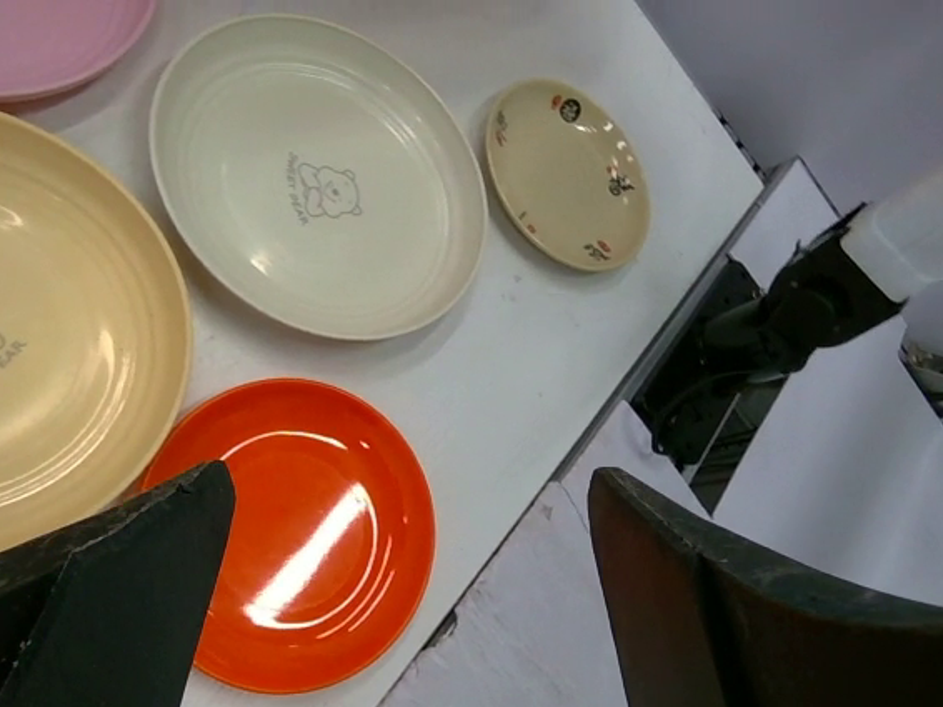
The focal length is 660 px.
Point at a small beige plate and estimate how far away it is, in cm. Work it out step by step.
Position in the image: (567, 174)
Edges: (521, 84), (613, 268)
Apparent span = sqrt((613 - 521)^2 + (268 - 84)^2) = 206 px
Real span: about 15.1 cm
Depth = focal length * real span / apparent span = 660 * 15.1 / 206 = 48.4 cm
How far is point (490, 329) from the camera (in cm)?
42.7
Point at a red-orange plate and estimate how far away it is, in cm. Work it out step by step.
Position in the image: (327, 566)
Edges: (255, 384), (342, 680)
Apparent span = sqrt((342 - 255)^2 + (680 - 384)^2) = 309 px
Real span: about 15.1 cm
Depth = focal length * real span / apparent span = 660 * 15.1 / 309 = 32.3 cm
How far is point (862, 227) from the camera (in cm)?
38.5
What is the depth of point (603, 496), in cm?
13.8
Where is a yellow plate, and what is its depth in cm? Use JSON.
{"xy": [52, 320], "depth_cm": 29.8}
